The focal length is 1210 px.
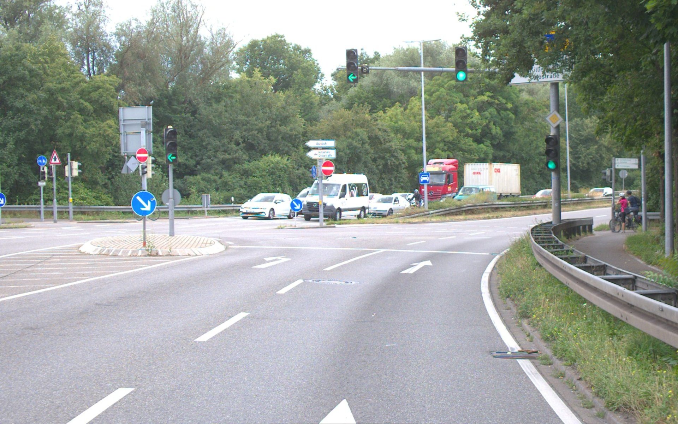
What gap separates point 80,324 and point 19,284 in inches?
252

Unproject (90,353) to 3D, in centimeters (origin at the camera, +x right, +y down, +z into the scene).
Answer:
(-228, 134, 1123)

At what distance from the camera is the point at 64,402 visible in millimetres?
8556

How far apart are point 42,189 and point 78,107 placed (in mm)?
5852

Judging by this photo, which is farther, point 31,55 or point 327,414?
point 31,55

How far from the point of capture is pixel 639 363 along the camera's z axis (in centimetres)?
903

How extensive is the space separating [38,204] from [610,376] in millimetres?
72038

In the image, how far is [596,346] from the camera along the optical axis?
10.3 meters

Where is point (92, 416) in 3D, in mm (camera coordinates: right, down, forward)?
(-1628, 1382, 8057)

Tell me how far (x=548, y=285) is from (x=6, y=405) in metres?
10.3

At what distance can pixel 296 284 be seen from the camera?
2092cm

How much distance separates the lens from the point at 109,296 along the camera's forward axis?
57.9 ft

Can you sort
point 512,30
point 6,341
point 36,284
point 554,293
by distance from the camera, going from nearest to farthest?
point 6,341 < point 554,293 < point 36,284 < point 512,30

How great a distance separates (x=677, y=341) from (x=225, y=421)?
3393 millimetres

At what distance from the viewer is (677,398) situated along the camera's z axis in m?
7.83

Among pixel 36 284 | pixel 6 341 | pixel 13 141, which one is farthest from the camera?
pixel 13 141

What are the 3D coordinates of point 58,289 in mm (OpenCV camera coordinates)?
(-4314, 1255, 18729)

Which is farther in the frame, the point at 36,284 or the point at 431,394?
the point at 36,284

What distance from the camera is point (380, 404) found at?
8795mm

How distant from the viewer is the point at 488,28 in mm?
29711

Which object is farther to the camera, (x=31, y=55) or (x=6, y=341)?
(x=31, y=55)

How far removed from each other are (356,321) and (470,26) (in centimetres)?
1746

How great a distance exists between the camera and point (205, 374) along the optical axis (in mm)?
10087
